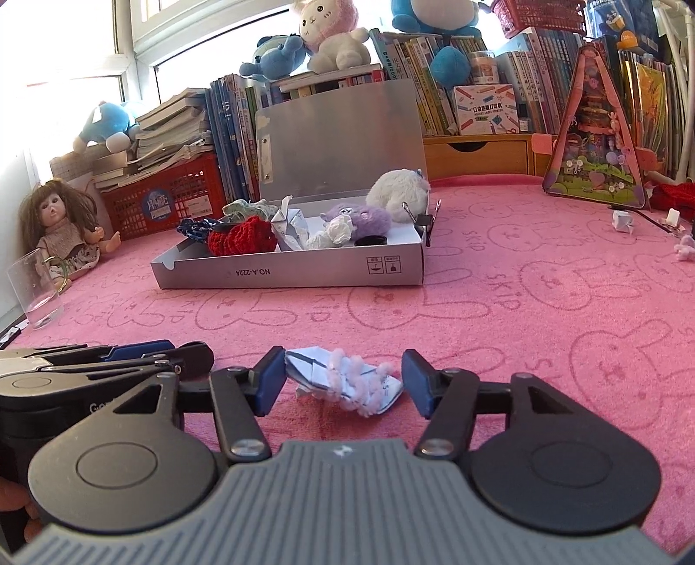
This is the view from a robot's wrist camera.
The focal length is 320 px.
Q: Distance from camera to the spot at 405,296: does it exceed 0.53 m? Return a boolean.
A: False
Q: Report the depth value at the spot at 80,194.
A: Roughly 0.517 m.
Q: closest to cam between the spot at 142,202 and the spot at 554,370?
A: The spot at 554,370.
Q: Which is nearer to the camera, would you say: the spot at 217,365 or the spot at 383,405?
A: The spot at 383,405.
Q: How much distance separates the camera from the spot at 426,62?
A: Roughly 0.521 m.
